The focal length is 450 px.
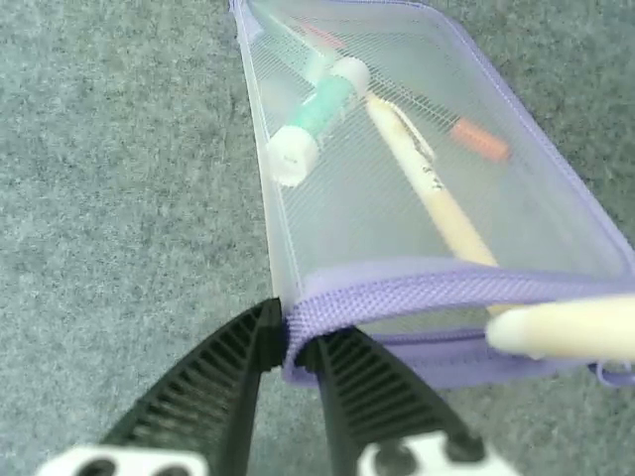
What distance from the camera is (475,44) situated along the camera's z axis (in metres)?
0.27

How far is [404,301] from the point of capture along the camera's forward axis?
116 millimetres

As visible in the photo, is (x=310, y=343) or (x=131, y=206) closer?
(x=310, y=343)

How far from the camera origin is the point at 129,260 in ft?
0.84

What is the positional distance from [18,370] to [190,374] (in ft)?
0.71

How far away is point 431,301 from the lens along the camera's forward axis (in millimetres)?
117

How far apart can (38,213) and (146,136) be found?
7.3 centimetres

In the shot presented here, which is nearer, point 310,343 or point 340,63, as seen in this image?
point 310,343

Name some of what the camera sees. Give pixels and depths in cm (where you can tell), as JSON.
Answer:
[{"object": "pouch", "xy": [397, 288], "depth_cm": 11.8}, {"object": "glue stick", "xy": [317, 114]}, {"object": "long cream pencil", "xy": [427, 188]}]

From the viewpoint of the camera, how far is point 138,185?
25.5 cm

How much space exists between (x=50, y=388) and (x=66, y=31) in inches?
7.89

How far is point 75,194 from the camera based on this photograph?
0.25 metres

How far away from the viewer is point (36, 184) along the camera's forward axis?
0.25m

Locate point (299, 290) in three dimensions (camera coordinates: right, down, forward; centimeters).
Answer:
(-0.5, 1.5, 12.7)

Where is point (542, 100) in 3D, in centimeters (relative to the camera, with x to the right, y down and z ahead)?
(14.1, -8.6, 28.0)

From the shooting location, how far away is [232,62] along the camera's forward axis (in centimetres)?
25.8

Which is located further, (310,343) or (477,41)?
(477,41)

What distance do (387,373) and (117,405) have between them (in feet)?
0.72
